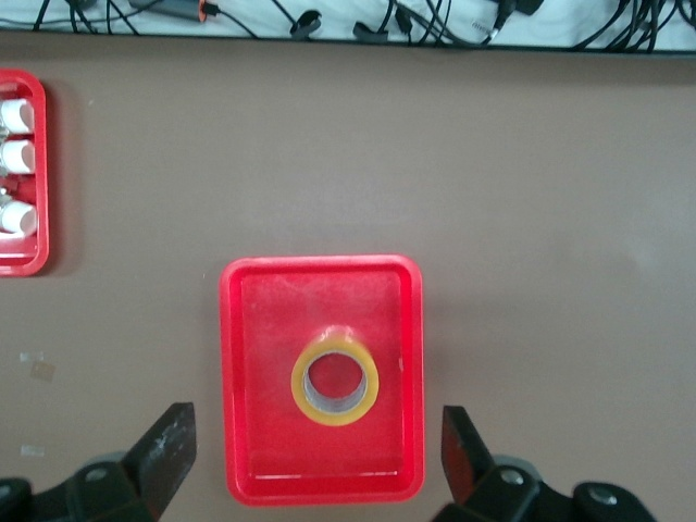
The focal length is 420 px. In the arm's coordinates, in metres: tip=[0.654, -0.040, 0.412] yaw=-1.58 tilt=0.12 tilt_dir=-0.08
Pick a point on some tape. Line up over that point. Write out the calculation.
Tape: at (335, 414)
Going straight down, the gripper lands at: (337, 306)
Offset right in the picture ~ -0.004 m
Offset up in the picture ~ -0.135 m
Picture right, in the arm's axes = (cos(yaw), sin(yaw)) = (cos(-1.58), sin(-1.58)) = (-0.009, -1.000)
Picture up, in the arm's axes = (-sin(yaw), cos(yaw)) = (1.000, -0.009)
Move = offset right * picture right + offset up * picture up = -0.004 * (-0.009, -1.000) + (-0.135) * (1.000, -0.009) = (-0.135, 0.005) m
Target = tip + move = (0.654, -0.040) + (-0.135, 0.005) = (0.519, -0.035) m
Length of the move = sqrt((-0.135)**2 + 0.005**2) = 0.135 m
Lined up before the move (within 0.02 m)? 0.135 >= 0.02, so no
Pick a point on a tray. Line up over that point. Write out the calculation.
Tray: at (261, 326)
Going straight down, the gripper lands at: (337, 306)
Offset right in the picture ~ -0.105 m
Offset up in the picture ~ -0.028 m
Picture right, in the arm's axes = (cos(yaw), sin(yaw)) = (cos(-1.58), sin(-1.58)) = (-0.009, -1.000)
Picture up, in the arm's axes = (-sin(yaw), cos(yaw)) = (1.000, -0.009)
Move = offset right * picture right + offset up * picture up = -0.105 * (-0.009, -1.000) + (-0.028) * (1.000, -0.009) = (-0.027, 0.105) m
Target = tip + move = (0.654, -0.040) + (-0.027, 0.105) = (0.627, 0.065) m
Length of the move = sqrt((-0.027)**2 + 0.105**2) = 0.108 m
Lined up before the move (within 0.02 m)? 0.108 >= 0.02, so no
